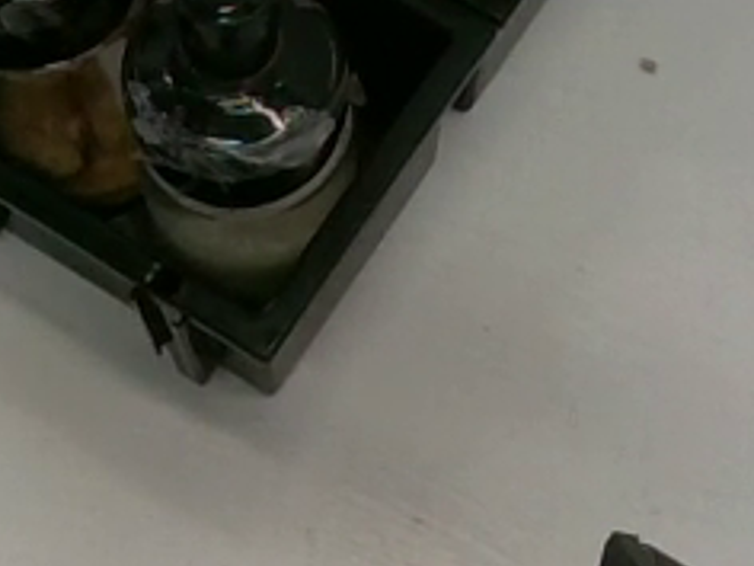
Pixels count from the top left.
Operator: I'm about to grab the grey-lidded bottle @ 238,84. How wide is it? Reply in plain English.
Robot: Side to side, the width of the grey-lidded bottle @ 238,84 is about 0.067 metres.
Operator: Out of the black tray and the grey-lidded bottle @ 238,84, which is closer in? Reply in plain English.
Robot: Of the black tray and the grey-lidded bottle @ 238,84, nearest the camera position is the grey-lidded bottle.
